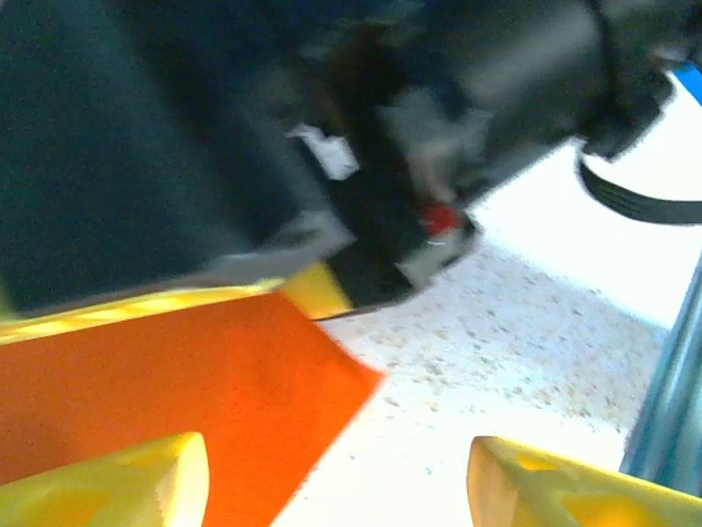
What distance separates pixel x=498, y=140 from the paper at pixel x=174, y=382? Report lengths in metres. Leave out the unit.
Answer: 0.123
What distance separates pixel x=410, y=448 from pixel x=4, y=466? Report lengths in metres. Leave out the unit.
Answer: 0.136
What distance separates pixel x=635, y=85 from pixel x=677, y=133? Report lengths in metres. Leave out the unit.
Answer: 0.381
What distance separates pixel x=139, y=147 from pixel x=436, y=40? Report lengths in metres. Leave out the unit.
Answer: 0.056
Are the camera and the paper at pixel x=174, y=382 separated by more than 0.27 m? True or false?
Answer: false
